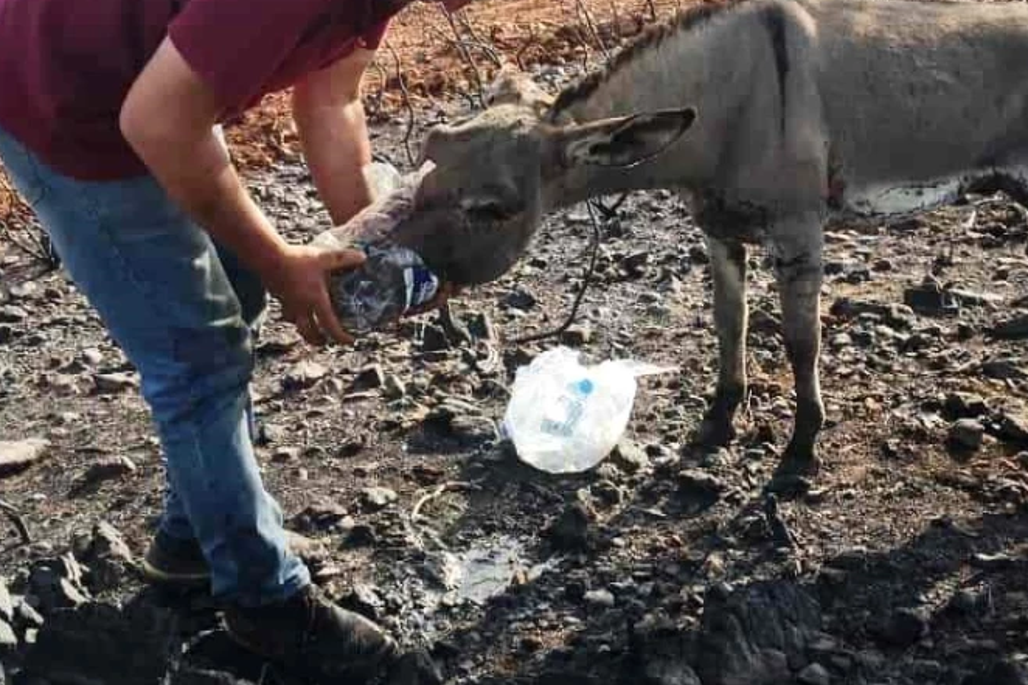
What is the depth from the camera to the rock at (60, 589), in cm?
414.1
